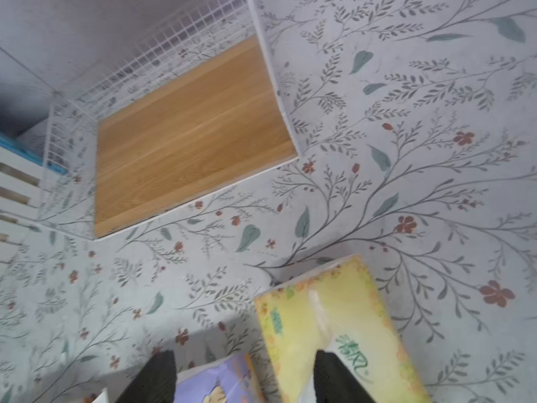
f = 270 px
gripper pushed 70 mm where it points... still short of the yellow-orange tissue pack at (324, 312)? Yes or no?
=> Yes
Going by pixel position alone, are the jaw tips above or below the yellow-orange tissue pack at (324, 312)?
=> Below.
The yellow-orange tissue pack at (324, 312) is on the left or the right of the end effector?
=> Right.
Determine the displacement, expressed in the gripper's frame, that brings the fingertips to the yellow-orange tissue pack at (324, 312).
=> Right: 58 mm, down: 56 mm, forward: 83 mm.
